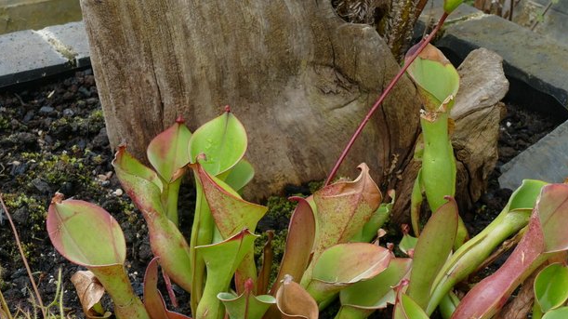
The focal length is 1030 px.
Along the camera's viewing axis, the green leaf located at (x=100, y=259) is 1031 millimetres out.
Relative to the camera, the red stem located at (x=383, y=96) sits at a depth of 1086 millimetres.
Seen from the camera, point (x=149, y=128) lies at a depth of 1262 millimetres.
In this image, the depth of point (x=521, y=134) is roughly 1468 millimetres.
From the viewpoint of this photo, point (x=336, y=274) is 1012 millimetres away.
